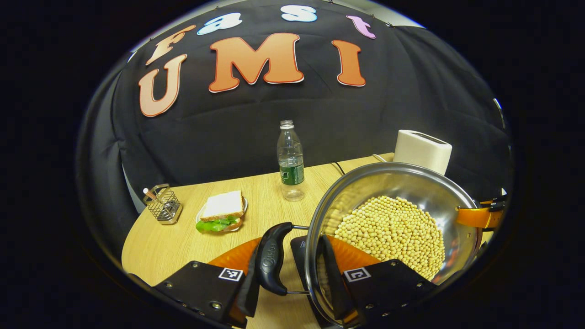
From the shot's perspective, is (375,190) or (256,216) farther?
(256,216)

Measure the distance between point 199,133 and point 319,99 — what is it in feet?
1.64

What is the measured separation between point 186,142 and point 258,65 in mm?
467

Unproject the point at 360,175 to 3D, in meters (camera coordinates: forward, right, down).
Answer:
(0.172, 0.087, 0.014)

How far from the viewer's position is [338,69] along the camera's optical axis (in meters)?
0.43

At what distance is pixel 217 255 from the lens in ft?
0.73

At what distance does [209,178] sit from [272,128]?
0.40m

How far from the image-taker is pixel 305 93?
1.564ft

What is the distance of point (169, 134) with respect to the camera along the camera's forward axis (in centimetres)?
47.0

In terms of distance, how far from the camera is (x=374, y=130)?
52.4 centimetres

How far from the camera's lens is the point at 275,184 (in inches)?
18.30

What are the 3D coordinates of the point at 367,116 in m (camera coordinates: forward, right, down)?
(0.500, 0.303, -0.228)

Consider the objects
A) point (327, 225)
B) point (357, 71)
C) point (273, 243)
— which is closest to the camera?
point (273, 243)

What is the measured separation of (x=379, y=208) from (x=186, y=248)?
40.6cm

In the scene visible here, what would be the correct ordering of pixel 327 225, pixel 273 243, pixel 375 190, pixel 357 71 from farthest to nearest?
pixel 357 71, pixel 375 190, pixel 327 225, pixel 273 243

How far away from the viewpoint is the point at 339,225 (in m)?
0.17

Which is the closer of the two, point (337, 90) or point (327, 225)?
point (327, 225)

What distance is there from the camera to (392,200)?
0.18m

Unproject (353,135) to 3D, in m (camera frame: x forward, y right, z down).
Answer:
(0.541, 0.245, -0.140)

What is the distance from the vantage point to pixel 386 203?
18.4cm

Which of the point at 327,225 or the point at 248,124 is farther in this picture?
the point at 248,124

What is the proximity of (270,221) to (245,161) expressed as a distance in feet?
1.15

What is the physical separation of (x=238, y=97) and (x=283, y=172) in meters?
0.38
